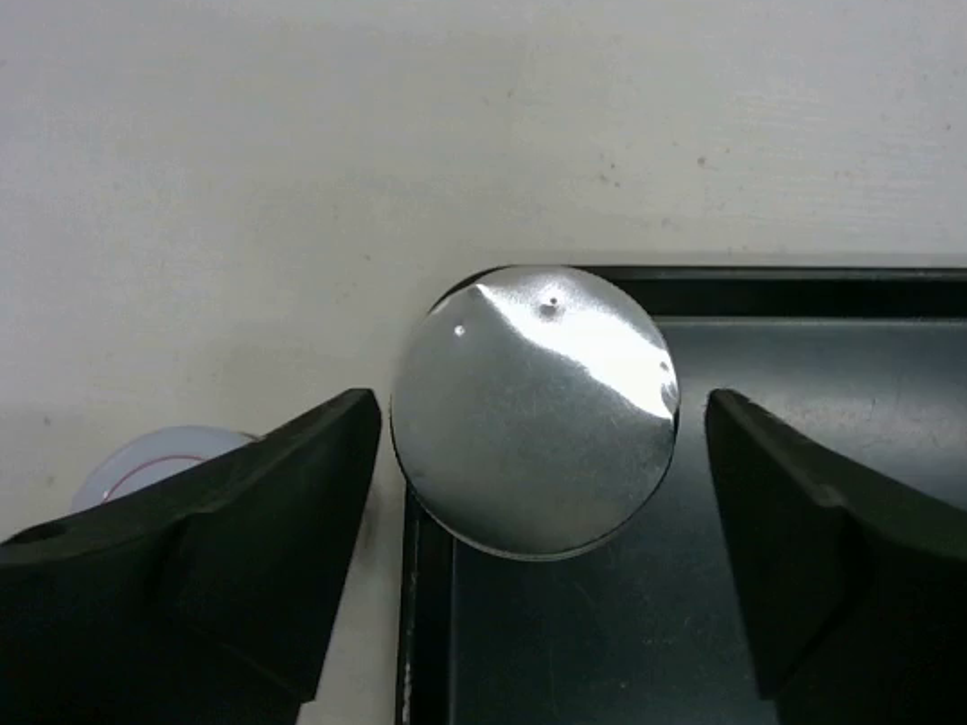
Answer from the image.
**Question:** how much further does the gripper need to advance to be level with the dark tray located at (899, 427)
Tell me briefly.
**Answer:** Close to 6.8 centimeters.

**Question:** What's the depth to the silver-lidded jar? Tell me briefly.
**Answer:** 13.7 centimeters.

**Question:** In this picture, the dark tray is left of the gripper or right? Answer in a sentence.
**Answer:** For the dark tray, it's right.

